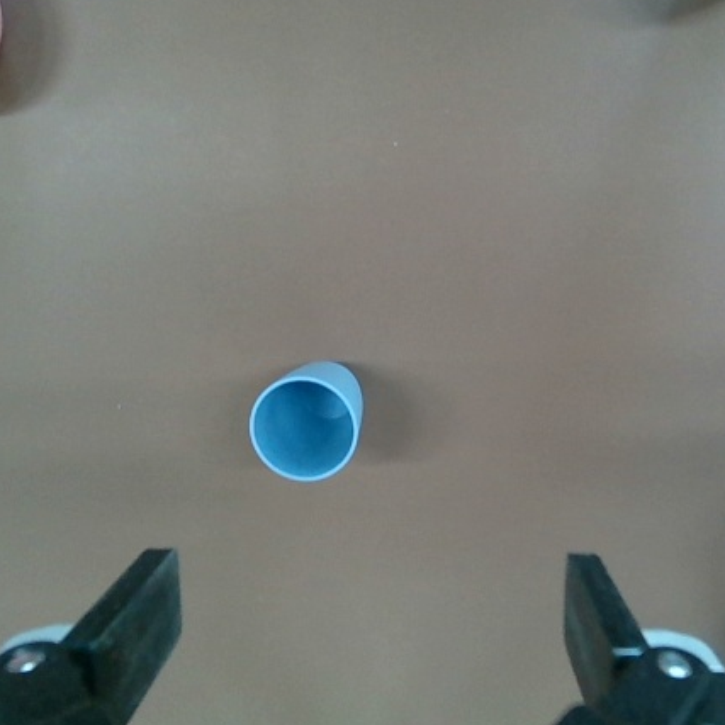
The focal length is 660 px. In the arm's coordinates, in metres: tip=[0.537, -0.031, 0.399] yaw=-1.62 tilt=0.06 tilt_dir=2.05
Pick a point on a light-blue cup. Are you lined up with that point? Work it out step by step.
Light-blue cup: at (306, 416)
Where the gripper would land: (430, 330)
Gap right in the image ~ -0.104 m
Gap up in the image ~ -0.068 m
Image right, in the arm's axes = (cos(yaw), sin(yaw)) = (cos(-1.62), sin(-1.62)) = (-0.049, -0.999)
Image up, in the arm's axes = (-sin(yaw), cos(yaw)) = (0.999, -0.049)
Move = gap right * image right + gap up * image up = -0.104 * (-0.049, -0.999) + (-0.068) * (0.999, -0.049) = (-0.063, 0.107) m
Target = tip + move = (0.537, -0.031) + (-0.063, 0.107) = (0.474, 0.076) m
Length of the move = sqrt((-0.063)**2 + 0.107**2) = 0.124 m
Lined up (within 0.02 m)? 0.124 >= 0.02, so no
